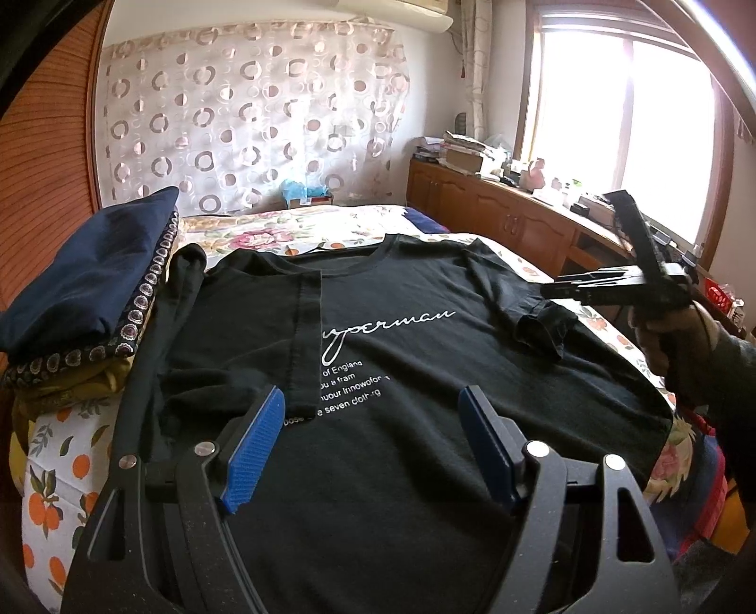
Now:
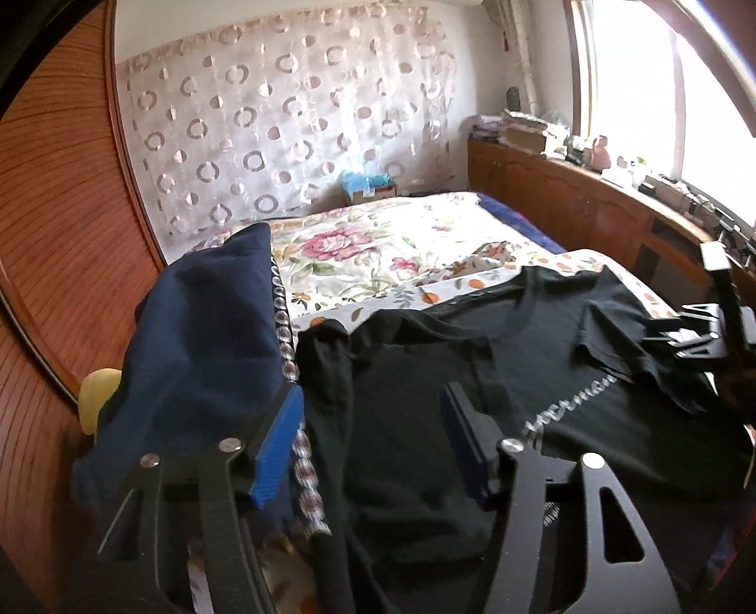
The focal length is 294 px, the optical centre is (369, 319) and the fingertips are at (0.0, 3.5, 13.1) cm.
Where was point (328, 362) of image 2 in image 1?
[183, 270]
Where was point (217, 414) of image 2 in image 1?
[98, 277]
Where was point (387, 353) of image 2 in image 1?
[233, 277]
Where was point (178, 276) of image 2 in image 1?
[106, 215]
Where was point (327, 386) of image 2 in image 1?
[178, 284]
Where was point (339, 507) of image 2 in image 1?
[155, 360]
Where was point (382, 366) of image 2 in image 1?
[225, 282]
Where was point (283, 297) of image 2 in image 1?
[173, 235]
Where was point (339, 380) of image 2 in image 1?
[188, 283]
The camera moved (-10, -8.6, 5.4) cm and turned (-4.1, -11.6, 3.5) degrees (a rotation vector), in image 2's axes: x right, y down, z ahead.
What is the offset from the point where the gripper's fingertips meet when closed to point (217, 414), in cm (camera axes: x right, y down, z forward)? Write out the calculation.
In image 1: (98, 277)
Lens distortion: too large to triangulate
Depth: about 13.8 cm
Right of the camera: about -8.3 cm
Down from the camera: about 5.2 cm
From the fingertips = (right, down, depth) - fingertips = (-8.3, 5.2, 13.8) - (0.0, 3.5, 13.1) = (-8.3, 1.7, 0.7) cm
Would the fingertips close on that exact spot? no
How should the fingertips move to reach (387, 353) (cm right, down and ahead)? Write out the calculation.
In image 1: (233, 277)
Lens distortion: too large to triangulate
Depth: about 24.0 cm
Right of the camera = (x - centre x) * depth / focal length = (387 - 369) * 24.0 / 294 = 1.5 cm
Down from the camera = (y - centre y) * depth / focal length = (353 - 319) * 24.0 / 294 = 2.8 cm
From the fingertips = (right, down, depth) - fingertips = (1.5, 2.8, 24.0) - (0.0, 3.5, 13.1) = (1.5, -0.7, 10.9) cm
Would the fingertips close on that exact spot? no
